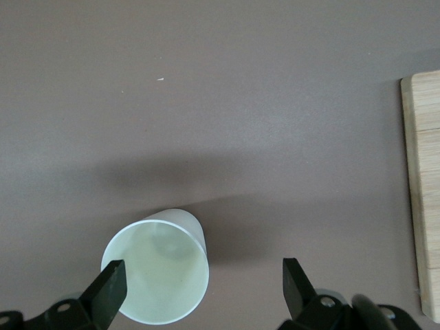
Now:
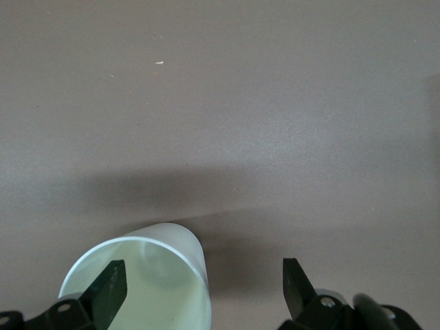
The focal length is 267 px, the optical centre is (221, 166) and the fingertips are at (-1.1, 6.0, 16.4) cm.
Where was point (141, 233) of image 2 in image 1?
[153, 217]
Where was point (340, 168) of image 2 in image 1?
[310, 160]
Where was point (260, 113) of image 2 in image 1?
[245, 118]
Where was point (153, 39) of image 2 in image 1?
[154, 60]
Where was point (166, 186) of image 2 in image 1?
[170, 179]
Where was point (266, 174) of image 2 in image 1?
[250, 167]
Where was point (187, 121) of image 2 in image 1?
[185, 126]
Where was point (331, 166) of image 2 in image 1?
[302, 158]
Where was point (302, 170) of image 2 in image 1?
[279, 163]
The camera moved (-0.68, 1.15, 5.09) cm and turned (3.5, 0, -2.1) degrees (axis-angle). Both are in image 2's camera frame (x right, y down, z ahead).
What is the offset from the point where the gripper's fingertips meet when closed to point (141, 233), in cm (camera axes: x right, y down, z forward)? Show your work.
Same point in image 1: (153, 217)
Lens distortion: small
Corrected for the turn = (153, 217) rotated by (-3.5, 0, 2.1) degrees = (150, 232)
Disparity in x = 150 - 141 = 9 px, too small to triangulate
Depth by eye ≈ 14.8 cm
Right of the camera = (x - centre x) × depth / focal length = (141 - 221) × 14.8 / 267 = -4.4 cm
Down from the camera = (y - centre y) × depth / focal length = (233 - 166) × 14.8 / 267 = 3.7 cm
Offset = (right, down, depth) - fingertips = (-4.4, 3.7, 14.8) - (-1.1, 6.0, 16.4) = (-3.3, -2.3, -1.6) cm
Between the fingers? no
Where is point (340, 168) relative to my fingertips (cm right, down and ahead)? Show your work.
Same point in image 1: (310, 160)
Lens distortion: small
Corrected for the turn = (310, 160) rotated by (-3.5, 0, 2.1) degrees = (310, 180)
Disparity in x = 310 - 340 = -30 px
Pixels from centre = 310 - 221 = 89 px
Depth = (focal length × move right - pixels from centre × move ahead) / disparity = (267 × (-0.68) - 89 × 5.09) / (-30) = (-181.56 - 453.01) / (-30) = -634.57 / (-30) = 21.2 cm
Right of the camera = (x - centre x) × depth / focal length = (340 - 221) × 21.2 / 267 = 9.4 cm
Down from the camera = (y - centre y) × depth / focal length = (168 - 166) × 21.2 / 267 = 0.2 cm
Offset = (right, down, depth) - fingertips = (9.4, 0.2, 21.2) - (-1.1, 6.0, 16.4) = (10.5, -5.8, 4.8) cm
Between the fingers? no
